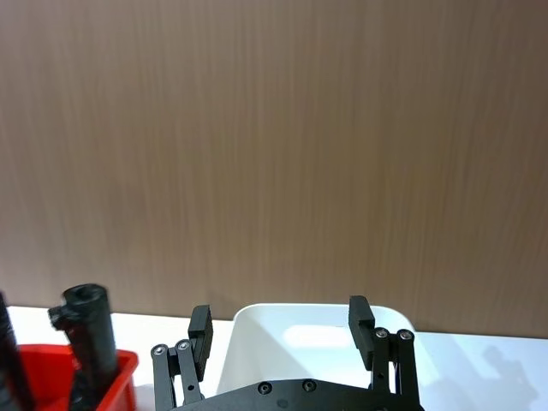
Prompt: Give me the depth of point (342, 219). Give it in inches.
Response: ~18.8 in

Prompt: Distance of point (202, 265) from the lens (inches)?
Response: ~20.8 in

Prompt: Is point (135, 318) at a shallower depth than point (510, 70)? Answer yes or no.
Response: No

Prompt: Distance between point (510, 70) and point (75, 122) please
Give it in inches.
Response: ~22.4 in

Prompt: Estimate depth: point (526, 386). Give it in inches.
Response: ~16.8 in

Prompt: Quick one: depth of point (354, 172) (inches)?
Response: ~17.9 in

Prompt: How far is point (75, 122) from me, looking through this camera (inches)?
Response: ~18.8 in

